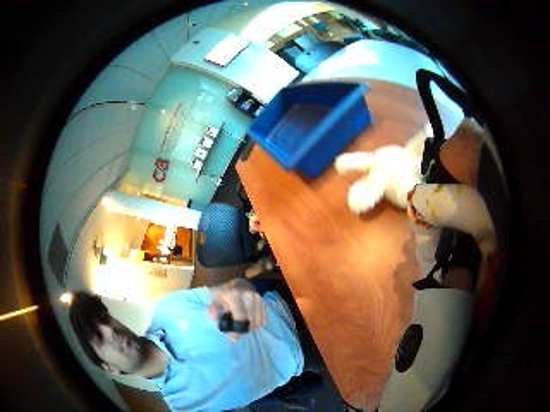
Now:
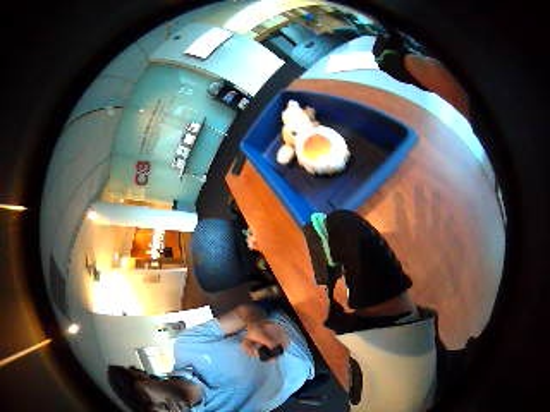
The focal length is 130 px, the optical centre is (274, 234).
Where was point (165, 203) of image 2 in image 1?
[180, 201]
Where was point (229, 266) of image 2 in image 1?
[229, 245]
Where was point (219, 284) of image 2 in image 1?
[217, 260]
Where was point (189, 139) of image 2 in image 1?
[207, 143]
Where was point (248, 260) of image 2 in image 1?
[249, 242]
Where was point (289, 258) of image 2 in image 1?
[280, 213]
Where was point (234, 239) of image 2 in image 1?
[237, 221]
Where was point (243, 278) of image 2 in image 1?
[242, 259]
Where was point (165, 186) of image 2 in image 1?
[182, 185]
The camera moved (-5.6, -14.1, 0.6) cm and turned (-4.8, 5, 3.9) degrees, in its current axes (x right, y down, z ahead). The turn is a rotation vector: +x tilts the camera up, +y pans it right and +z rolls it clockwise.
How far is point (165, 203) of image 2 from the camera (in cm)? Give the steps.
Same point in image 1: (180, 201)
Lens distortion: too large to triangulate
Depth by eye ≈ 257.7 cm
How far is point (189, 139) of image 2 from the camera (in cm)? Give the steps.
Same point in image 1: (207, 143)
Lens distortion: too large to triangulate
Depth by eye ≈ 178.6 cm
